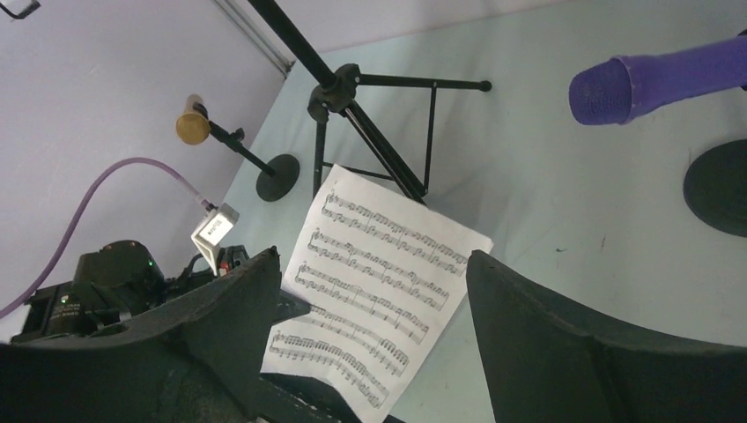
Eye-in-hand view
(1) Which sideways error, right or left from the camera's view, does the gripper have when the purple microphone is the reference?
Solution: left
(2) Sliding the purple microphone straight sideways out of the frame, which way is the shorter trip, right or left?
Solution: right
